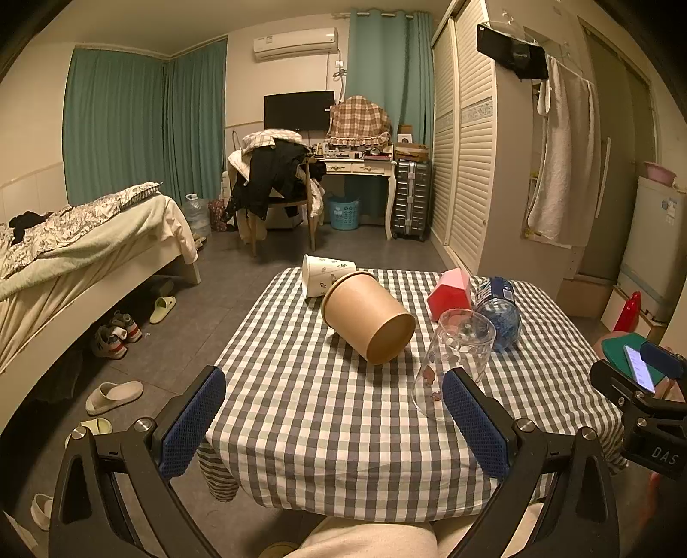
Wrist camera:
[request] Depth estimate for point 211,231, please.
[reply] About 2619 mm.
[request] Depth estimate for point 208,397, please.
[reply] About 89 mm.
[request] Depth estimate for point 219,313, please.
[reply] About 1314 mm.
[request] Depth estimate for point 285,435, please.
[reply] About 222 mm.
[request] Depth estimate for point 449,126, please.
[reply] About 1626 mm.
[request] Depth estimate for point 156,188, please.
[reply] About 1064 mm.
